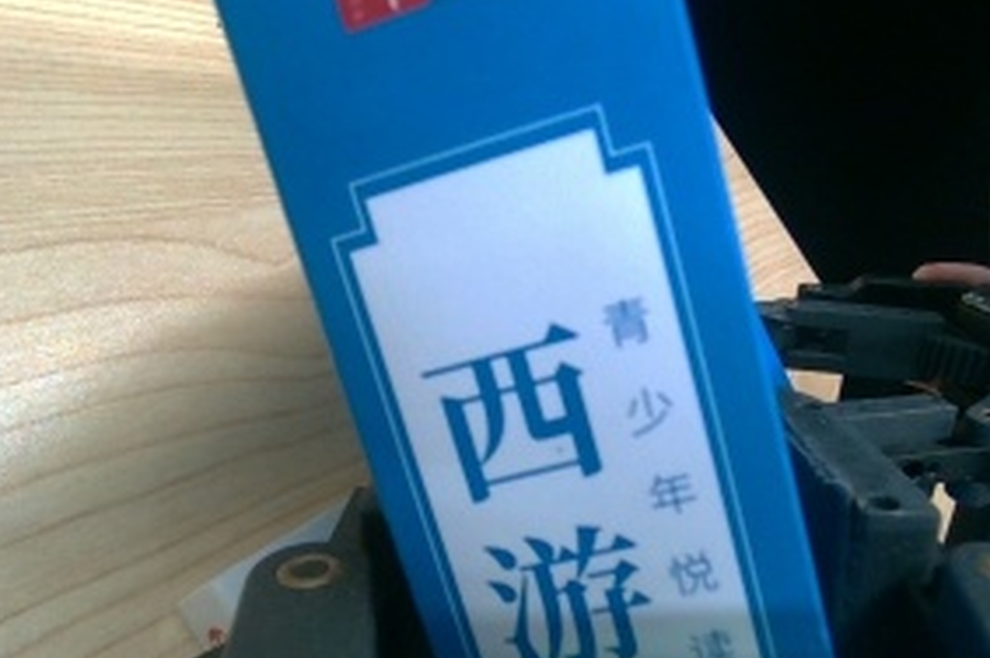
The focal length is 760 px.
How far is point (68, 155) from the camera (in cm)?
15.0
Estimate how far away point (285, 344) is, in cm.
16.6
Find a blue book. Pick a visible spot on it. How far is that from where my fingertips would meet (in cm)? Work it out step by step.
Where the fingertips would meet: at (603, 446), depth ≈ 11.2 cm
Blue book: at (484, 113), depth ≈ 5.6 cm
Ahead = object depth − fingertip depth = 5.6 − 11.2 = -5.6 cm
Right of the fingertips ≈ -1.4 cm
Down from the fingertips ≈ -2.8 cm
Distance = √(ahead² + right² + down²) = √((-5.6)² + (-1.4)² + (-2.8)²) = 6.4 cm
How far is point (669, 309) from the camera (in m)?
0.06
